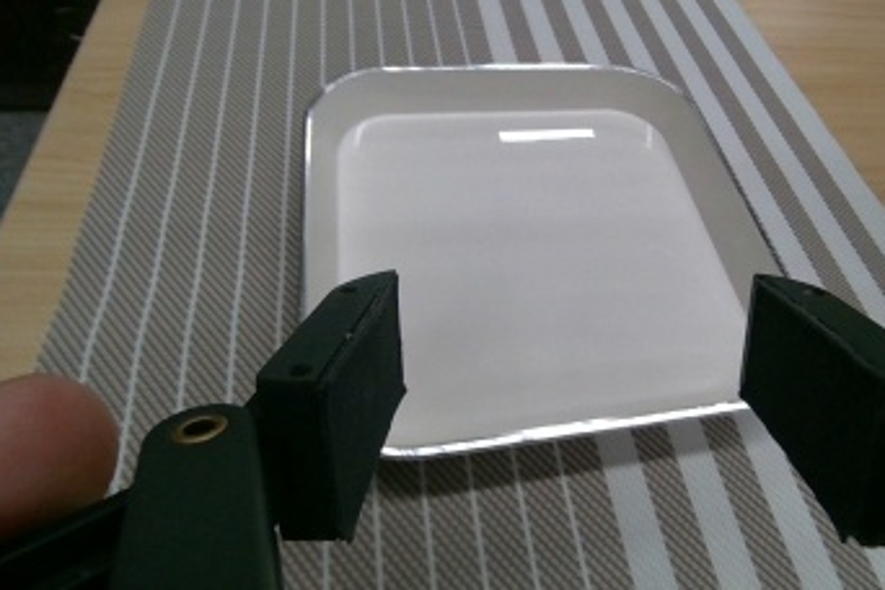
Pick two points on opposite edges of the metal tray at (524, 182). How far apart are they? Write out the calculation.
True size ≈ 16.3 cm
Opposite edges: (305, 266), (766, 252)
Size in pixels = √((766 − 305)² + (266 − 252)²) = 461 px
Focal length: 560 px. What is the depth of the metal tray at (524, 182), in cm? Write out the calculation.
Depth = focal length × true size / size in pixels = 560 × 16.3 / 461 = 19.8 cm
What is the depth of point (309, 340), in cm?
7.8
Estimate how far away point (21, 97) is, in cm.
102.4
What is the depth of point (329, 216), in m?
0.193
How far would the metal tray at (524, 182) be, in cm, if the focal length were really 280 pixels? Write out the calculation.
Depth = focal length × true size / size in pixels = 280 × 16.3 / 461 = 9.9 cm
